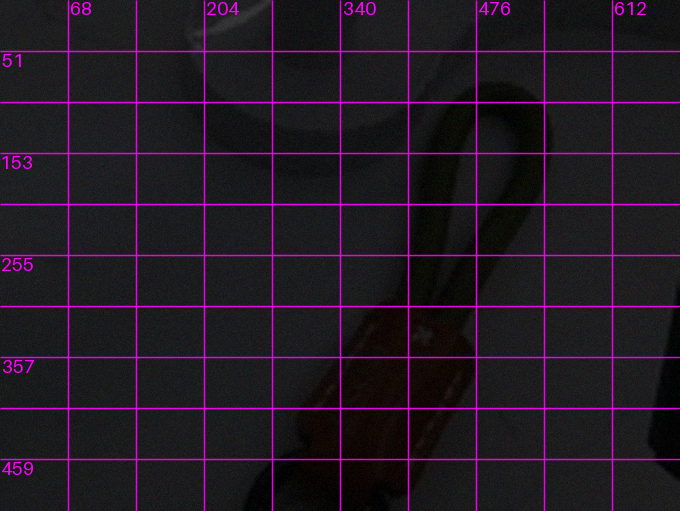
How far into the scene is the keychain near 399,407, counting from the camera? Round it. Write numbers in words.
Six inches
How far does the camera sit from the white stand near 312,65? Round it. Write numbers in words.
Eight inches
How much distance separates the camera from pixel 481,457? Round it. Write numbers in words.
Seven inches
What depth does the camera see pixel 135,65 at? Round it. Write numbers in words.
Eight inches
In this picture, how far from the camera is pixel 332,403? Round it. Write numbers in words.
Six inches
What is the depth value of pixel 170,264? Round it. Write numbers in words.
Seven inches
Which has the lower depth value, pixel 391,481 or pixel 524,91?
Pixel 391,481
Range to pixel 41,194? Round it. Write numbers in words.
Seven inches
